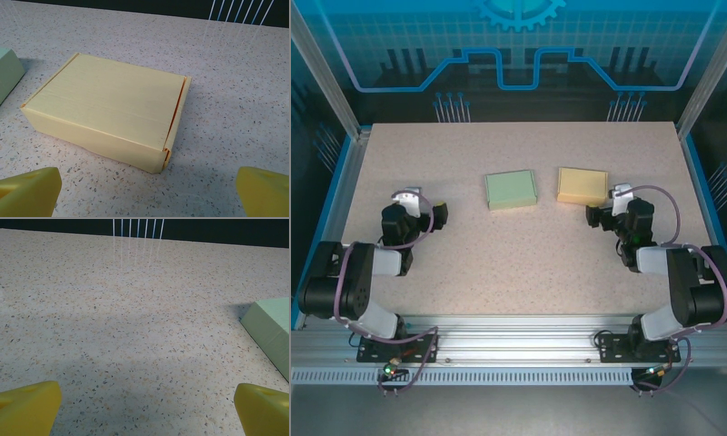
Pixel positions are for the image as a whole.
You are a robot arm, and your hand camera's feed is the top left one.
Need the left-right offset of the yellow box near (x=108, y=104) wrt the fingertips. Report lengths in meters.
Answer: Left 0.038m
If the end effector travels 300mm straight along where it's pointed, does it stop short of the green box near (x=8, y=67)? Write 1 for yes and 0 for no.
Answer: 0
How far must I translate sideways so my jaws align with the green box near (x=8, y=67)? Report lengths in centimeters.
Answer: Left 18.3cm
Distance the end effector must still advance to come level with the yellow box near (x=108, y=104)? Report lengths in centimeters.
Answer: 8.9cm
